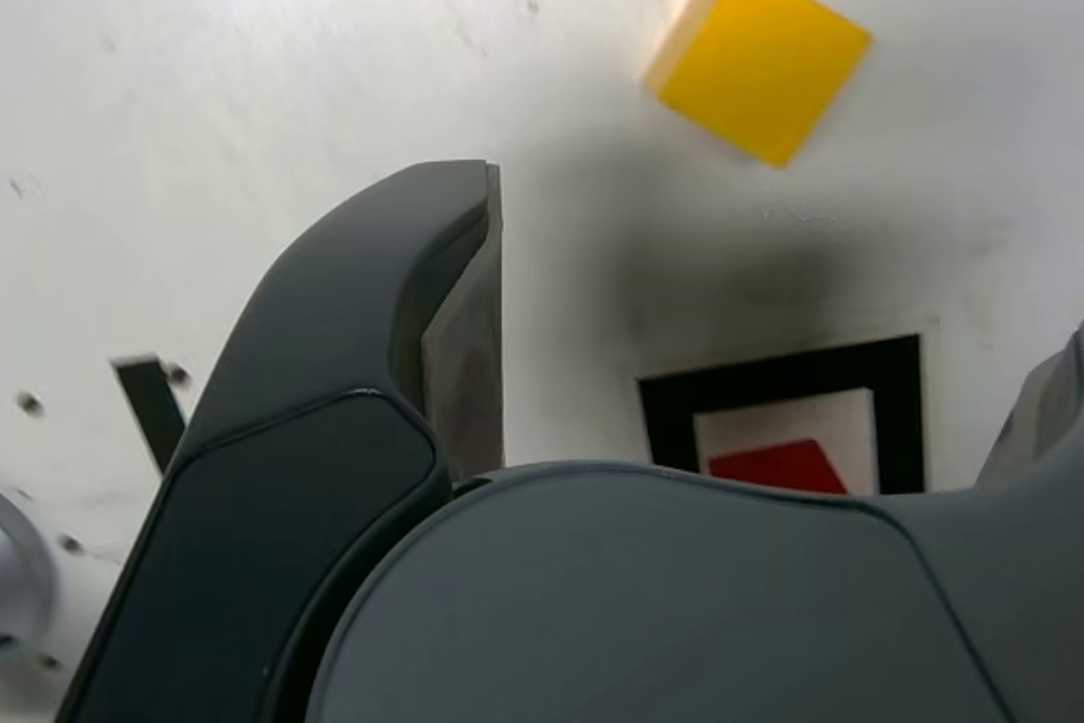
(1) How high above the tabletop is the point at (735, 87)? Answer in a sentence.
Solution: Its height is 1.1 in.
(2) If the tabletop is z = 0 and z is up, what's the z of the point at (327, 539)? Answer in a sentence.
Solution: Its height is 7.5 in.
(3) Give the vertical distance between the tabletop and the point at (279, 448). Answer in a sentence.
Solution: It's 7.2 in up.
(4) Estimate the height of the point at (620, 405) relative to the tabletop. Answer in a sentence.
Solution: It's 0.0 in up.
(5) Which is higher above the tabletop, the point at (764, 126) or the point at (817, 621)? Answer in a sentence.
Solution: It's the point at (817, 621).
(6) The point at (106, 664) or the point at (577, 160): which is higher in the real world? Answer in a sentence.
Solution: The point at (106, 664) is higher.
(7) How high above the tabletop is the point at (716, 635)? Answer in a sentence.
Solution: It's 7.9 in up.
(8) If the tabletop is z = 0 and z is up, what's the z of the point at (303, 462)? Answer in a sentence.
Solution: Its height is 7.2 in.
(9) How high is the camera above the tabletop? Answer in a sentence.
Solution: The camera is at 9.6 in.
